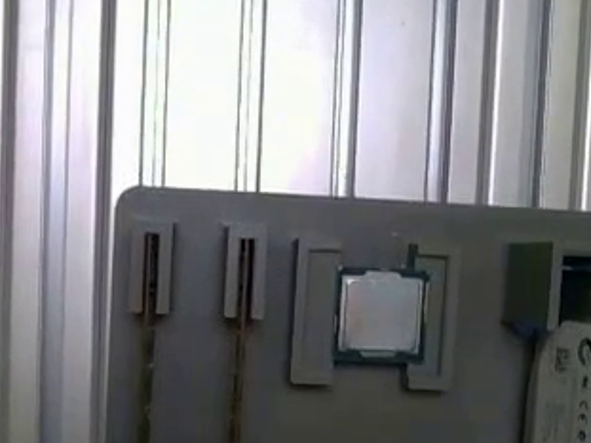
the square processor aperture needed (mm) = 34
